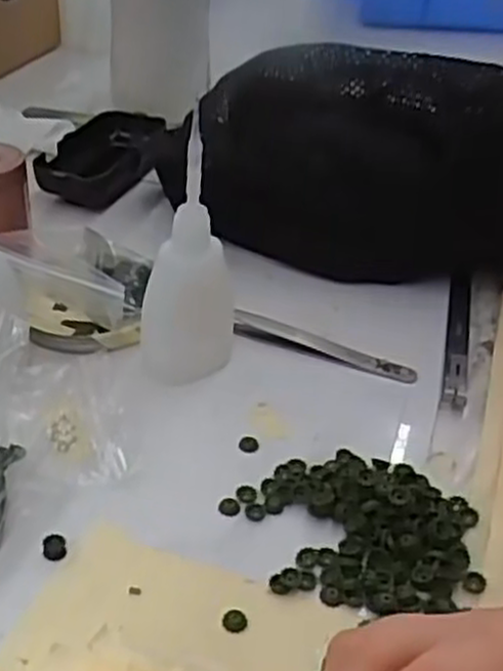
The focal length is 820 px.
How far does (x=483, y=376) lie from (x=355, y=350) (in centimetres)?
6.0

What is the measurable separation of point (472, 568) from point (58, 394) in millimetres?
184

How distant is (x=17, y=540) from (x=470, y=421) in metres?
0.202

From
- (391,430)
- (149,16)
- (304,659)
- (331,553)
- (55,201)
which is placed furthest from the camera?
(149,16)

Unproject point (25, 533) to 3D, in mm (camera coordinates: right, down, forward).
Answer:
(-83, 72, 291)

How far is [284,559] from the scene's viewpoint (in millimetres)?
297

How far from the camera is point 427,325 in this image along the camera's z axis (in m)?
0.419

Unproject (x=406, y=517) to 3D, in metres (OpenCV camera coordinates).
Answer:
(0.058, 0.068, 0.307)

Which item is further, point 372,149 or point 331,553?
point 372,149

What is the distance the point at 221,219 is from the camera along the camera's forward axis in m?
0.459

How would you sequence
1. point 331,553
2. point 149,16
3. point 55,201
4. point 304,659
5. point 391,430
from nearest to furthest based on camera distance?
1. point 304,659
2. point 331,553
3. point 391,430
4. point 55,201
5. point 149,16

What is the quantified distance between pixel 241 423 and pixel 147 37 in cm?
37.4

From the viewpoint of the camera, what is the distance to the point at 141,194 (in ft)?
1.766

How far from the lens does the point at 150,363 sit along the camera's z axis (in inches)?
14.64

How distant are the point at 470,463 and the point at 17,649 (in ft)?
0.638

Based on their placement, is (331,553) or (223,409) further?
(223,409)

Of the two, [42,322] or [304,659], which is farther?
[42,322]

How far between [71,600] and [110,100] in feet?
1.441

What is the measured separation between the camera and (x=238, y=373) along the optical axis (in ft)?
1.273

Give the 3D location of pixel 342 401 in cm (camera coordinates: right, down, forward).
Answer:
(4.2, 3.0, 37.7)

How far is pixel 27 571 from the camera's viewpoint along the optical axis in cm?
28.2

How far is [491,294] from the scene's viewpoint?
1.504 ft

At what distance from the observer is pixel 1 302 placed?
33.1 cm
